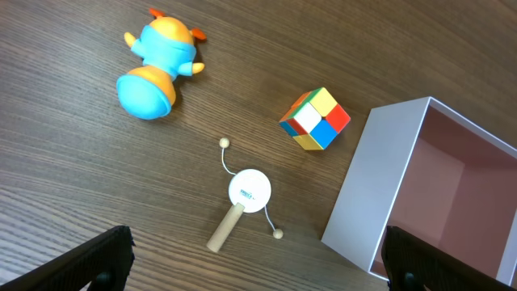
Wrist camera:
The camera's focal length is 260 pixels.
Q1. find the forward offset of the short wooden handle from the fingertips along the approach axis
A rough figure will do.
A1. 16 cm.

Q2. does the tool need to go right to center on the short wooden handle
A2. No.

